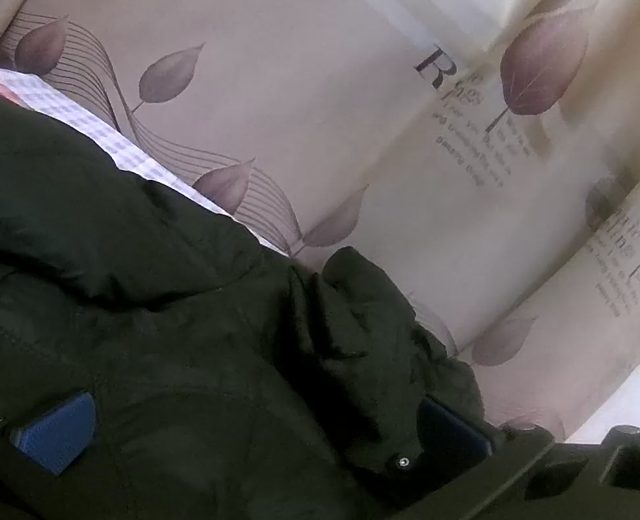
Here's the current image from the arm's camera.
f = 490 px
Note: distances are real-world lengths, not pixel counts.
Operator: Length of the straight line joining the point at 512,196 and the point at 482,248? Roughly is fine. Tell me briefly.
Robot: Somewhere around 7 centimetres.
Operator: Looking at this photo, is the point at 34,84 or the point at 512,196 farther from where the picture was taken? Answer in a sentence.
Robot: The farther one is the point at 512,196.
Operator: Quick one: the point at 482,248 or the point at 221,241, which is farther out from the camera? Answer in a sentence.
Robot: The point at 482,248 is further.
